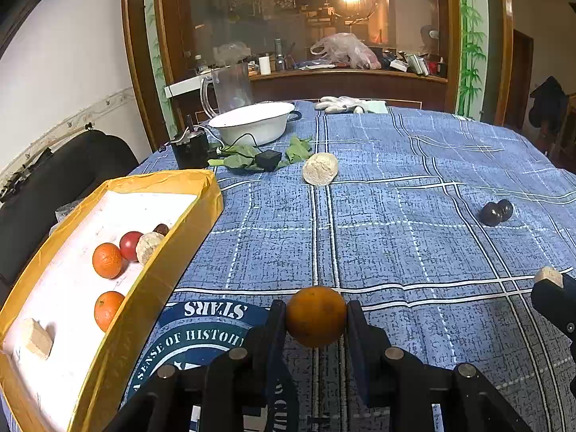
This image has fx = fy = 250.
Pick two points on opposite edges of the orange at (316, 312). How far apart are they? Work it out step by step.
True size: about 3.0 cm
Endpoints: (316, 286), (316, 347)
Apparent size = 347 - 286 = 61 px
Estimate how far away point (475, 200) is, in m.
0.241
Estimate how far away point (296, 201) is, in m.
0.251
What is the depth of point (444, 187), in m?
0.259
